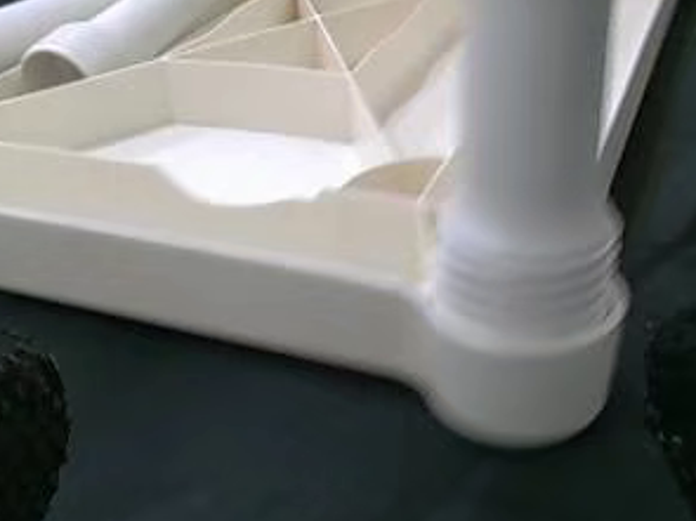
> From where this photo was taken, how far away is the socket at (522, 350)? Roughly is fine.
approximately 241mm
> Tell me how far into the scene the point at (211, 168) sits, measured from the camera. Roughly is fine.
approximately 404mm
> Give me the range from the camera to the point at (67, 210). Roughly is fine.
approximately 326mm
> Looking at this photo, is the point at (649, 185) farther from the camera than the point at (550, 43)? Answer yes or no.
yes
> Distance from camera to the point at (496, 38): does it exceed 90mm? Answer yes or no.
yes
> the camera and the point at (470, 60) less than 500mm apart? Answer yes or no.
yes
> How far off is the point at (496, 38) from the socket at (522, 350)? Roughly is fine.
approximately 76mm
